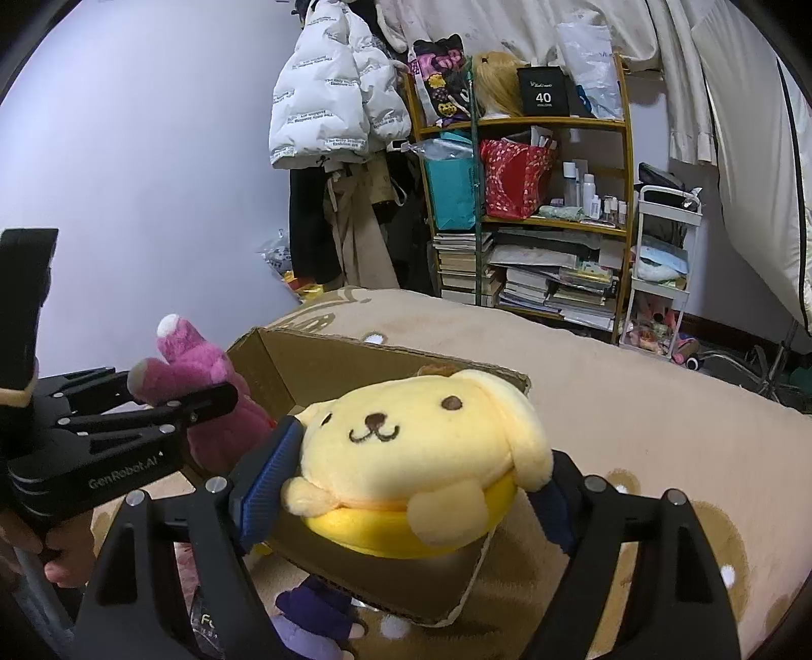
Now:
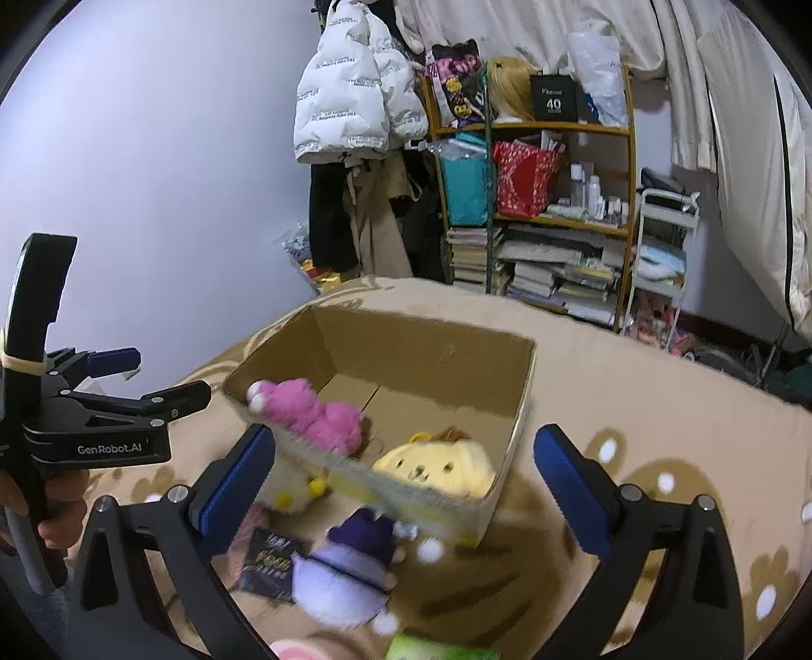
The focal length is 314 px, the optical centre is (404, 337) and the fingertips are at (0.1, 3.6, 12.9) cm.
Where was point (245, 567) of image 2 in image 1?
[193, 624]
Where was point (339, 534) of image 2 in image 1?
[288, 603]
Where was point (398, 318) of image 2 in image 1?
[355, 345]
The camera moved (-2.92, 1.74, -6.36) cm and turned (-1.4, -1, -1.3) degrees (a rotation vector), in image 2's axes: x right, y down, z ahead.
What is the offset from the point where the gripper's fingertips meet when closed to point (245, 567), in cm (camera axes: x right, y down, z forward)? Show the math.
Match in image 1: (193, 624)
Lens distortion: too large to triangulate
Estimated depth ~ 17.8 cm
Right of the camera ~ -12.8 cm
Down from the camera ~ 18.6 cm
From the fingertips = (right, down, depth) - fingertips = (-12.8, 18.6, 17.8) - (0.1, 3.6, 12.9) = (-12.9, 15.0, 4.9) cm
Between the fingers? no
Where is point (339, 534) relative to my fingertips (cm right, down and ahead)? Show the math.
Match in image 1: (288, 603)
Lens distortion: too large to triangulate
Estimated depth ~ 21.5 cm
Right of the camera ~ -5.3 cm
Down from the camera ~ 16.0 cm
From the fingertips = (right, down, depth) - fingertips = (-5.3, 16.0, 21.5) - (0.1, 3.6, 12.9) = (-5.4, 12.4, 8.6) cm
Between the fingers? no
